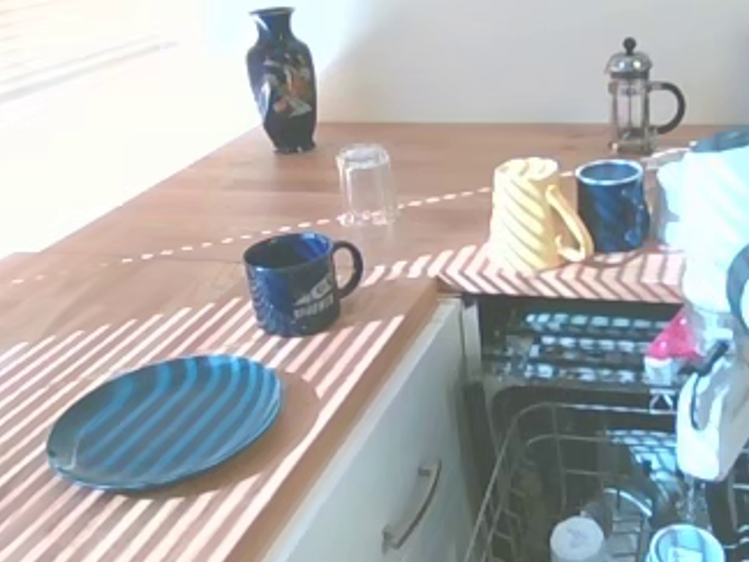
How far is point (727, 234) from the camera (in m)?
0.692
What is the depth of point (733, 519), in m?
0.779
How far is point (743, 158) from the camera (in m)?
0.675
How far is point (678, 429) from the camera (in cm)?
71.7
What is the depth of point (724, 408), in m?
0.707
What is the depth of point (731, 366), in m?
0.735
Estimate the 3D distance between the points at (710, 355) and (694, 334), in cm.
2.9
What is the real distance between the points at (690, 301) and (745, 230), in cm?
8.3
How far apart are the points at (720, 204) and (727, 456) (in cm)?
20.1
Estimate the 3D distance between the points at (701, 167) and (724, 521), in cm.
31.3
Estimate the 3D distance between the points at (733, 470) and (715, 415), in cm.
9.4
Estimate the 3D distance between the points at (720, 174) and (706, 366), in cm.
14.9
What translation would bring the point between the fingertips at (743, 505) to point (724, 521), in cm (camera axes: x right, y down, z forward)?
-2.8, 0.1, -4.6
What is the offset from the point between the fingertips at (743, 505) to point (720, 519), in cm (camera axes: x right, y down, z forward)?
-3.2, -0.1, -4.5
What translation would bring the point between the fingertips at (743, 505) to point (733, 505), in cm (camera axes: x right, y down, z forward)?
-2.4, -1.7, -5.9
